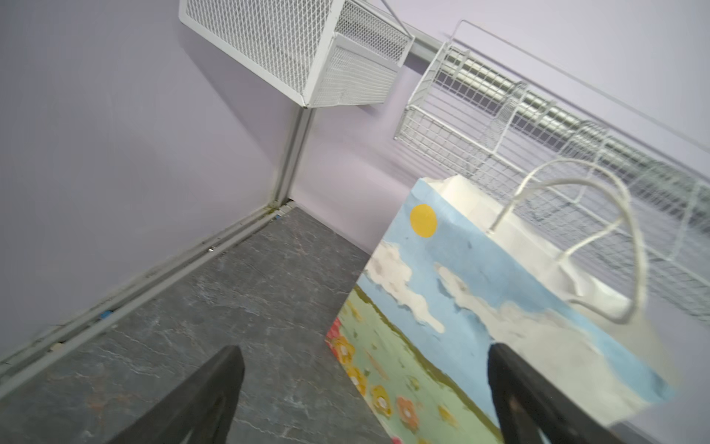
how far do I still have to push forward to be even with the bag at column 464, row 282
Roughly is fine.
11 centimeters.

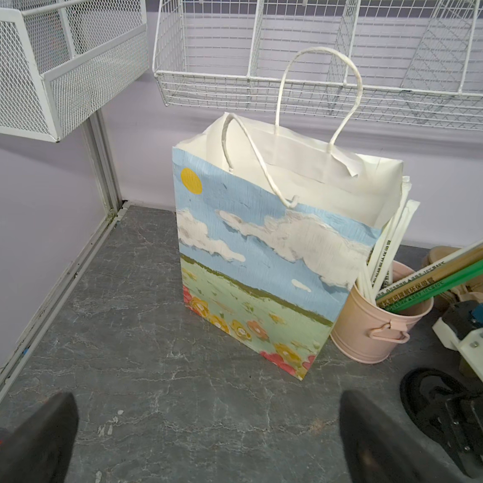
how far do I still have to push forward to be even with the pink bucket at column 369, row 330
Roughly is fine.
22 centimeters.

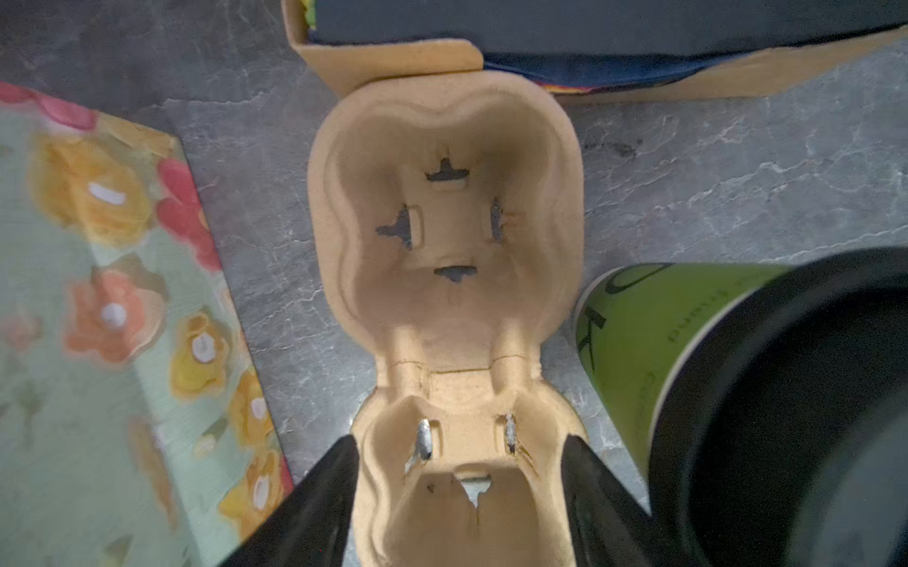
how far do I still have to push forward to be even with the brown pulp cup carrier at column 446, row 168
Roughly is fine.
10 centimeters.

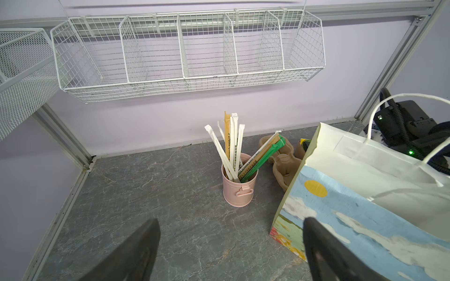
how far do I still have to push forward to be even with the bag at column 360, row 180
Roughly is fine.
16 centimeters.

